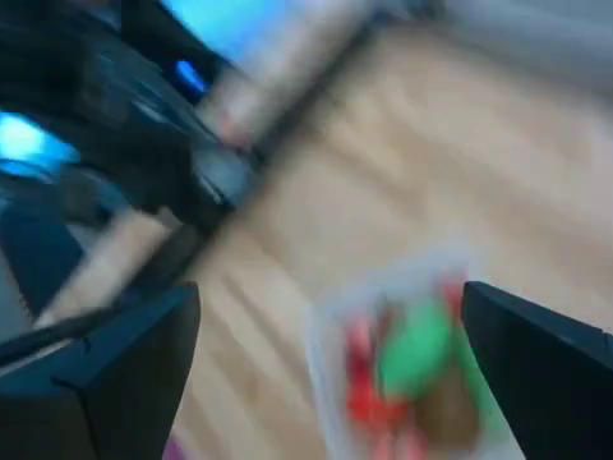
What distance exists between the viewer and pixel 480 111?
1.457 ft

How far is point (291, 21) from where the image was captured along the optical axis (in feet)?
1.992

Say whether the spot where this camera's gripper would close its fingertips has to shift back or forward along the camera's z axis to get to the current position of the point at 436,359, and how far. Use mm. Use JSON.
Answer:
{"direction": "forward", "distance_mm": 245}

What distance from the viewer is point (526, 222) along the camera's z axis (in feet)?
1.272

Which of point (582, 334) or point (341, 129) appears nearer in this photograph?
point (582, 334)

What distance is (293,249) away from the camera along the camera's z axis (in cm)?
49.5

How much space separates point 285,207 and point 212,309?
158 mm

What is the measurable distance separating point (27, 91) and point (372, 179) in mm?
343

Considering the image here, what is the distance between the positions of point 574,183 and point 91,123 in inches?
15.62

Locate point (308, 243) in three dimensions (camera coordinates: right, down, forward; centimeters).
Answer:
(0.2, 1.6, 48.9)

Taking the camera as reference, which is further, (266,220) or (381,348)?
(266,220)

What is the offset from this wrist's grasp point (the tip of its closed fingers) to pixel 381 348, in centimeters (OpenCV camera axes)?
(5.8, 8.9, 26.5)

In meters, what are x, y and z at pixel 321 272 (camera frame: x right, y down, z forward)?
(0.016, 0.048, 0.469)

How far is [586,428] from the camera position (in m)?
0.069

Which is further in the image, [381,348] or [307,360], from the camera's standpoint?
[307,360]

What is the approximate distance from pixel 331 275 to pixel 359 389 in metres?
0.130

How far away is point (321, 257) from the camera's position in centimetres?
47.6

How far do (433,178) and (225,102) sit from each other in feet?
1.109

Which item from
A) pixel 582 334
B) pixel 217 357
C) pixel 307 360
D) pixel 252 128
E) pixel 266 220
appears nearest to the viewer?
pixel 582 334

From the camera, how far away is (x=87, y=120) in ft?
0.746

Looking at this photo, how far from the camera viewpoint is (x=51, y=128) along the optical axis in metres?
0.226

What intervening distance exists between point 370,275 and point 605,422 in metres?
0.377

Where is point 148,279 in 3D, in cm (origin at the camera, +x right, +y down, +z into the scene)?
(-21.1, 6.6, 55.2)

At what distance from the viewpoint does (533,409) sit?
0.268 ft

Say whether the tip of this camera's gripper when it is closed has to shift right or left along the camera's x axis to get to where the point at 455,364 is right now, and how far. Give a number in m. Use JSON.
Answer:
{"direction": "right", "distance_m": 0.117}

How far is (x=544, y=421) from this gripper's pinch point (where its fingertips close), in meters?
0.051

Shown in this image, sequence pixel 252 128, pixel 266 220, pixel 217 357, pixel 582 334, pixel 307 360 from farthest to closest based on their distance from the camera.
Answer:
pixel 252 128 → pixel 266 220 → pixel 217 357 → pixel 307 360 → pixel 582 334
